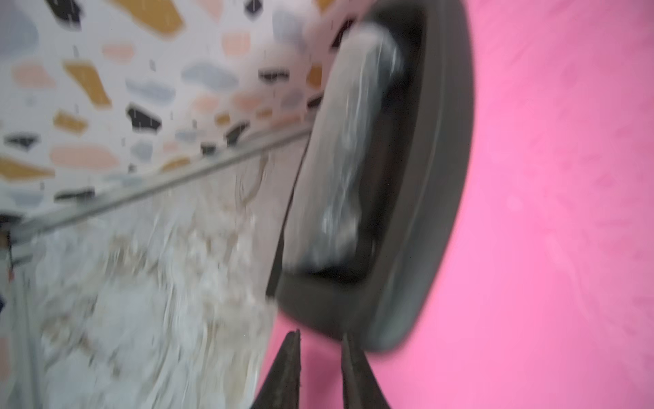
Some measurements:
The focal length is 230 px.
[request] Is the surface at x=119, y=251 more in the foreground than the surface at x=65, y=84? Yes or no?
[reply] No.
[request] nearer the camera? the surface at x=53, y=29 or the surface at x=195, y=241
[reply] surface at x=53, y=29
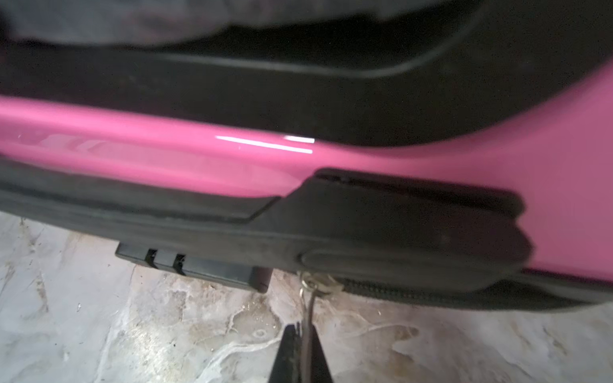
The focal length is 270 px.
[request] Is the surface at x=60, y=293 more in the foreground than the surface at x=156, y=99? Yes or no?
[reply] No.
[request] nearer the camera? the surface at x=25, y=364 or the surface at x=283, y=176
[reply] surface at x=283, y=176
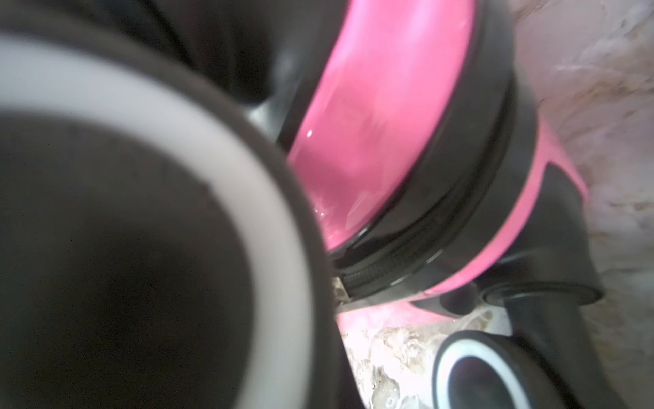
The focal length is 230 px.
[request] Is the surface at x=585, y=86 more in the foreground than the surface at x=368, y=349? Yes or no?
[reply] Yes.
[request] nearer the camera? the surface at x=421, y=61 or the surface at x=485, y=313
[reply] surface at x=421, y=61
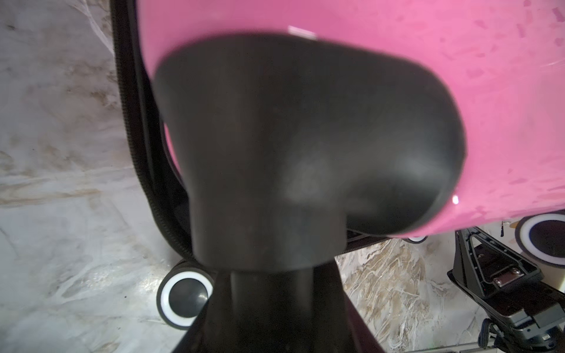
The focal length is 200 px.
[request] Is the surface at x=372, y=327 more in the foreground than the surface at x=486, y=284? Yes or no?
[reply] No.
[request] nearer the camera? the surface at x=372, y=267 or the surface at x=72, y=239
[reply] surface at x=72, y=239
